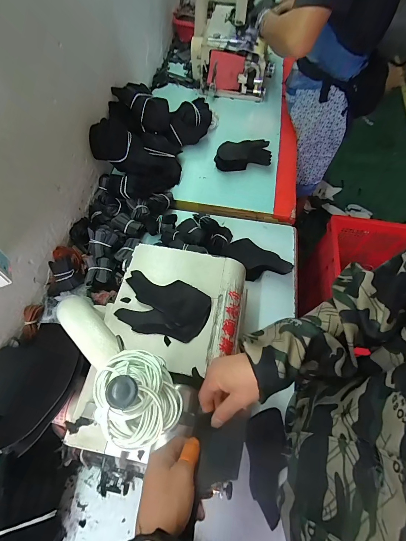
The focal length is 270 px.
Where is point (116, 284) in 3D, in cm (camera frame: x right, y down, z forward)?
(-19.1, 3.2, 60.9)

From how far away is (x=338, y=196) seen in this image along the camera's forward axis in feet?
6.079

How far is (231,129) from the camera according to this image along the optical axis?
0.964 m

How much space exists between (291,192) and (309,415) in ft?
2.792

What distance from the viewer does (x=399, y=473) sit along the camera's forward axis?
0.726ft

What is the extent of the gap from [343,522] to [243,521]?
0.267 metres

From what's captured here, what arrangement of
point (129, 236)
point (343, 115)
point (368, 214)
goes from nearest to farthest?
point (129, 236)
point (343, 115)
point (368, 214)

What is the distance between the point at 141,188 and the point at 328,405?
26.04 inches

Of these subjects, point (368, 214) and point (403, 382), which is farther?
point (368, 214)

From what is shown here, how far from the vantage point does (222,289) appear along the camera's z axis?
490 millimetres

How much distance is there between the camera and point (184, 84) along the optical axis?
41.68 inches

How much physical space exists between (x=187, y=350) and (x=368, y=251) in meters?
0.991

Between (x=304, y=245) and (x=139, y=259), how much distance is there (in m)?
1.533

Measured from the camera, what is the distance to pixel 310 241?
5.979ft

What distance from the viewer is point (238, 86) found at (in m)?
0.984

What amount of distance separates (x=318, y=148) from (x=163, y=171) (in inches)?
21.39

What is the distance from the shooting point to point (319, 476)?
305 millimetres

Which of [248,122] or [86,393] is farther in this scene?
[248,122]

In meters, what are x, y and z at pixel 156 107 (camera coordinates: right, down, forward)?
(-0.131, -0.463, 0.777)

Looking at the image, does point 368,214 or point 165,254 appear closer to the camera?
point 165,254

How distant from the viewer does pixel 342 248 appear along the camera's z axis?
43.72 inches

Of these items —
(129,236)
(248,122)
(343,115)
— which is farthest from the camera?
(248,122)

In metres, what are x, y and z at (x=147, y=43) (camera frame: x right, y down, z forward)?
(-0.193, -0.800, 0.964)
